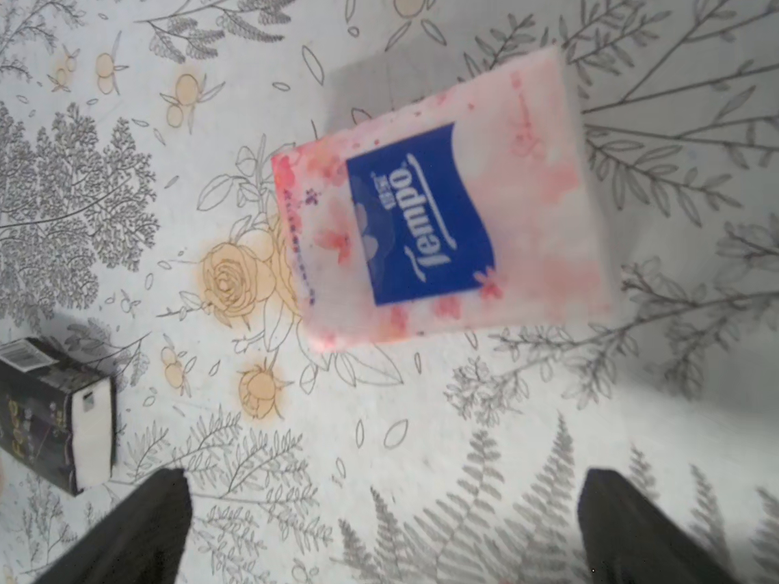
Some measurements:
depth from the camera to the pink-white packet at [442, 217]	9.9 cm
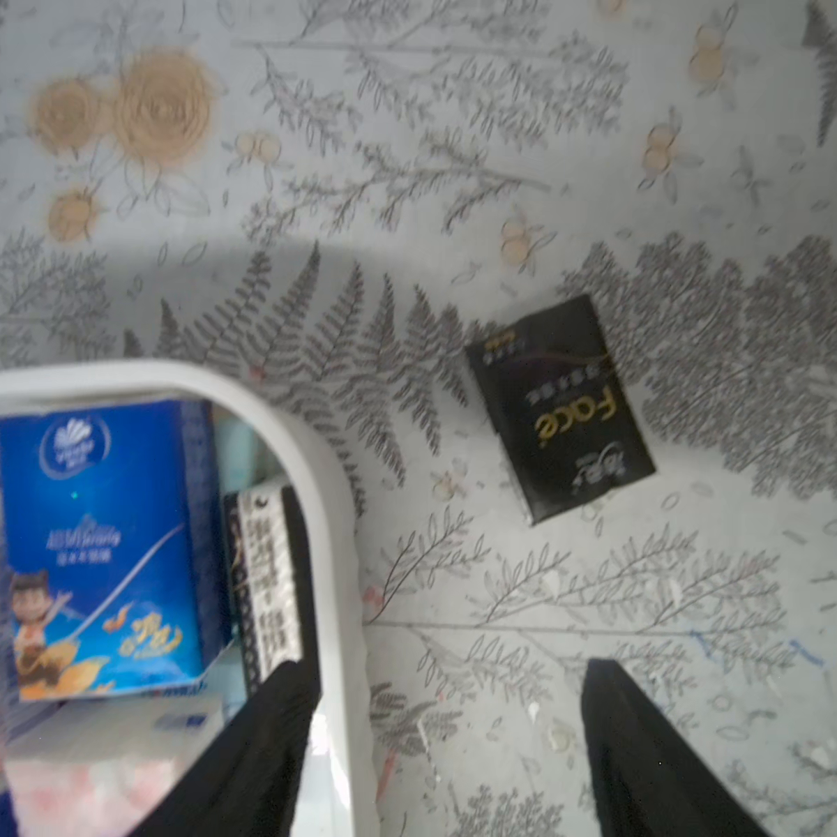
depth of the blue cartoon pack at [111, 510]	12.6 cm
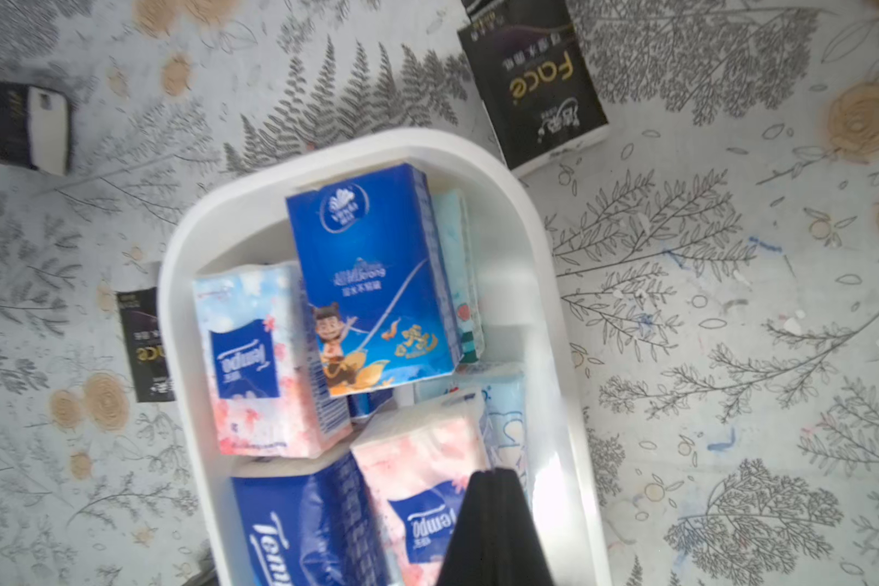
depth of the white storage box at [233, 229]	14.9 cm
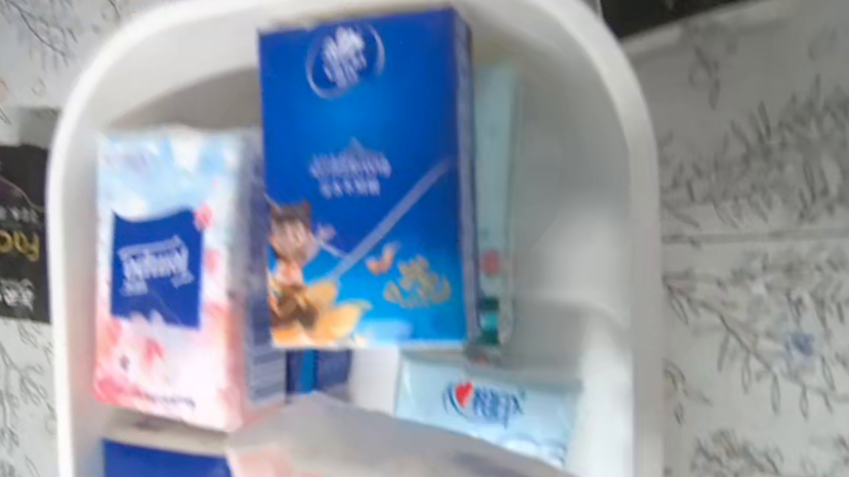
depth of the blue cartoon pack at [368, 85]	16.1 cm
